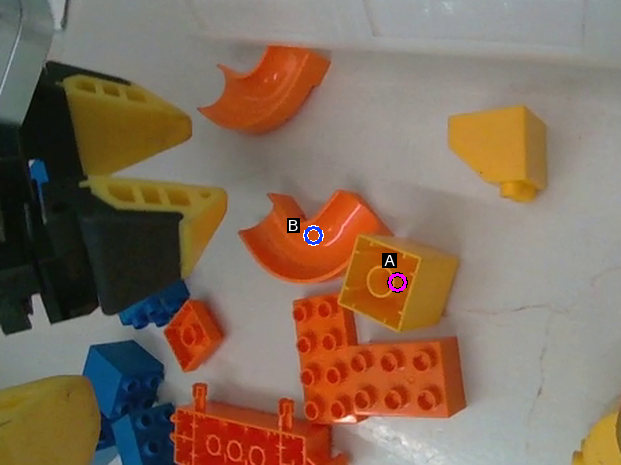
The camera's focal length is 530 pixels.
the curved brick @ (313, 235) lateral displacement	2.2 cm to the left.
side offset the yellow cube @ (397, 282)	1.6 cm to the right.
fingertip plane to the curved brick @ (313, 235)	16.9 cm.
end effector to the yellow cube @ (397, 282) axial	11.0 cm.
